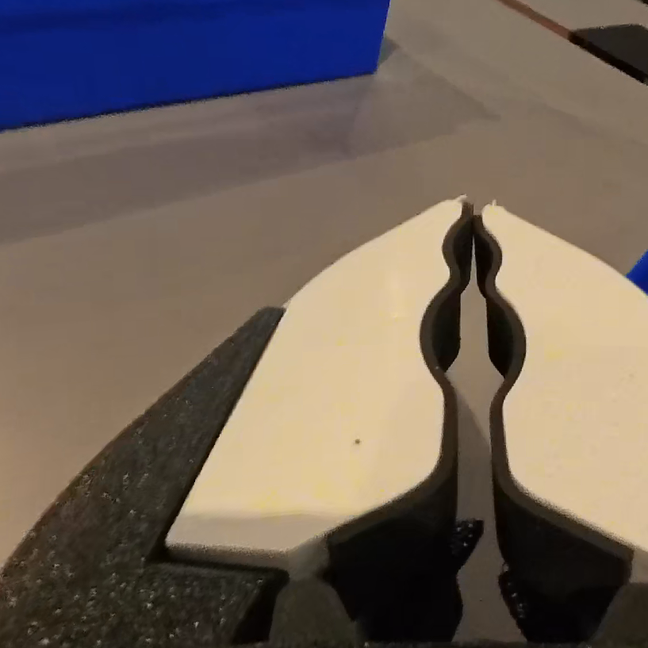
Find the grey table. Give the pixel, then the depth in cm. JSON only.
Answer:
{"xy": [45, 322], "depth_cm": 24.3}

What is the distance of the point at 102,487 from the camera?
7.9 cm

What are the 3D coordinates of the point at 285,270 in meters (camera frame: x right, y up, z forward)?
(-0.010, 0.022, 0.264)

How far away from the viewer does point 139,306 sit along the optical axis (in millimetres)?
249

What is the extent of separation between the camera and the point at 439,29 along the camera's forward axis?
1.541ft

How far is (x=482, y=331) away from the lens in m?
0.241

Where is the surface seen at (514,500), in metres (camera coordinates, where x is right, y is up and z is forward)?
(0.021, -0.019, 0.068)

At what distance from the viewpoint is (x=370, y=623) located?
6.64 inches

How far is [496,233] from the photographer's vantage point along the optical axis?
0.355 ft

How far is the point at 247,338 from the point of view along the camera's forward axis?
9.5 cm

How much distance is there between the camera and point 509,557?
7.6 centimetres

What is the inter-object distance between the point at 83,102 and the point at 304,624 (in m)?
0.322
